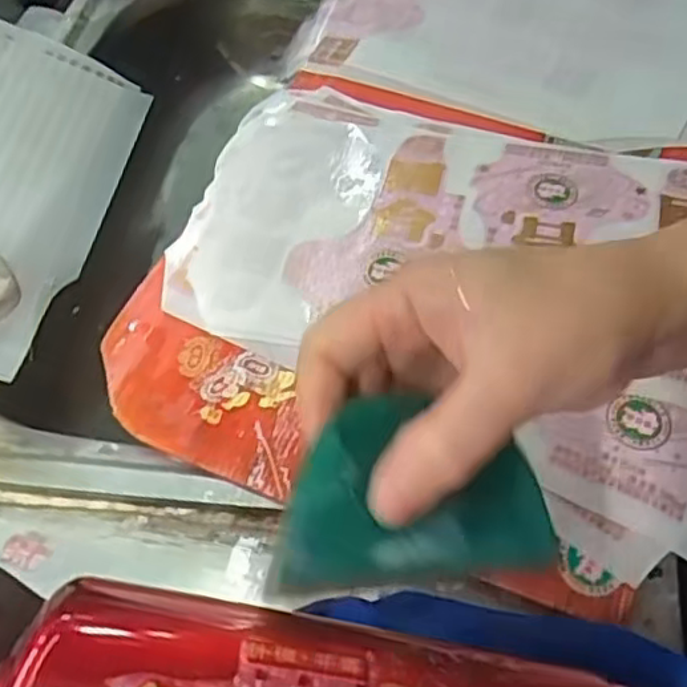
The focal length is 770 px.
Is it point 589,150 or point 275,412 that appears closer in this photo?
point 275,412

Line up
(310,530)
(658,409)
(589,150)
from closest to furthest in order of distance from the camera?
(310,530) < (658,409) < (589,150)

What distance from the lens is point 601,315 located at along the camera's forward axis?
0.24m

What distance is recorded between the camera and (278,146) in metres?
0.46

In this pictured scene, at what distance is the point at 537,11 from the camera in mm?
501

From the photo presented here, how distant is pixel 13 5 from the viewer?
0.54 meters

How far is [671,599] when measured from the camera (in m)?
0.30

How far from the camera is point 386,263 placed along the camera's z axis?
15.88 inches

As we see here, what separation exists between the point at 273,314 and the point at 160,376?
0.06 meters

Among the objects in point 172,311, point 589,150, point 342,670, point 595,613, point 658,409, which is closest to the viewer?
point 342,670

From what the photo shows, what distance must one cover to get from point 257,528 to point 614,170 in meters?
0.28

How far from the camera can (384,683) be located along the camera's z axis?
0.657ft

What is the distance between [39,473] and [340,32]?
1.124ft

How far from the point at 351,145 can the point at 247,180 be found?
65 mm

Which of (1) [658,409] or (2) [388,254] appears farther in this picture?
(2) [388,254]

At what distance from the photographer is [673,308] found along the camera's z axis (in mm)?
247

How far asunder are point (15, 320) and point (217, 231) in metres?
0.12

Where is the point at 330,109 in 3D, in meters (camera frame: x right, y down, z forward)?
(-0.008, -0.147, 0.476)

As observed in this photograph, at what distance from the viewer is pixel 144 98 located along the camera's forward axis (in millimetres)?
534

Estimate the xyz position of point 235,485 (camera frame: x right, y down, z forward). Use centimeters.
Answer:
(-4.7, 6.2, 34.8)

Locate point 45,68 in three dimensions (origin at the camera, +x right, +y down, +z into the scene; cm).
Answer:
(-19.9, -18.5, 51.8)

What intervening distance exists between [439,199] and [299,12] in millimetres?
263

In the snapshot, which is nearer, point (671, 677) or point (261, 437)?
point (671, 677)
